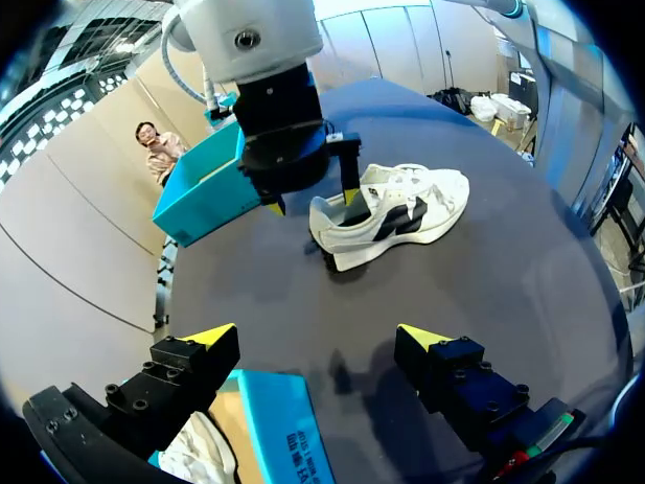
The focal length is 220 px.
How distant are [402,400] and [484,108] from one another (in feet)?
8.34

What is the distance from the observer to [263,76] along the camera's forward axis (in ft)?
0.41

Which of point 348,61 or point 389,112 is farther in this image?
point 348,61

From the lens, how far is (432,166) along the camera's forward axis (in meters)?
0.43

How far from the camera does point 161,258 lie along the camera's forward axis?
185.9 cm

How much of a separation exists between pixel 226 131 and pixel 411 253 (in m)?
0.73

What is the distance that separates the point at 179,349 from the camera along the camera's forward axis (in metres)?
0.06

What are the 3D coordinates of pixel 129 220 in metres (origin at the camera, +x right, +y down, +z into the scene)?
(-1.852, -0.219, 1.510)

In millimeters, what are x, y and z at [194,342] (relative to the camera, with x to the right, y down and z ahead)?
(-53, 42, 74)

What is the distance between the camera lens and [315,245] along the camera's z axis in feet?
1.35

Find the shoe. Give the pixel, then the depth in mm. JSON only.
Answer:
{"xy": [393, 212], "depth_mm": 298}

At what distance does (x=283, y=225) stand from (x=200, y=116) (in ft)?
8.36

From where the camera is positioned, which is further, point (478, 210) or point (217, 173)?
point (217, 173)

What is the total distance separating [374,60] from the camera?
1606 millimetres

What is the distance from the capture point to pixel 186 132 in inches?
85.22

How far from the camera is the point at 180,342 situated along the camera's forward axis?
0.07 m

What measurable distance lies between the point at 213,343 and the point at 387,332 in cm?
26.1

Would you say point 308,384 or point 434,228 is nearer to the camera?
point 308,384
